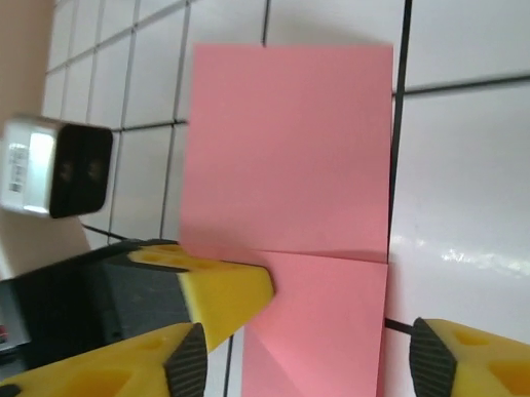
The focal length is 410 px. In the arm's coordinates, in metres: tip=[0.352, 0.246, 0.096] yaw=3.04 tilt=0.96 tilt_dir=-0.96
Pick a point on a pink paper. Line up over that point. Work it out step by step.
Pink paper: at (312, 345)
Going straight down, the gripper lands at: (461, 314)
Gap right in the picture ≈ -0.074 m
Gap up in the picture ≈ -0.018 m
Picture right, in the arm's axes = (cos(yaw), sin(yaw)) = (cos(3.04), sin(3.04)) = (-0.995, 0.101)
Picture up, in the arm's axes = (-sin(yaw), cos(yaw)) = (-0.101, -0.995)
Move = gap right × picture right + gap up × picture up = -0.074 × (-0.995, 0.101) + (-0.018) × (-0.101, -0.995) = (0.075, 0.010) m
Target = tip + move = (0.352, 0.246) + (0.075, 0.010) = (0.427, 0.256) m
Distance to move = √(0.075² + 0.010²) = 0.076 m
Already lined up (within 0.02 m)? 0.076 ≥ 0.02, so no
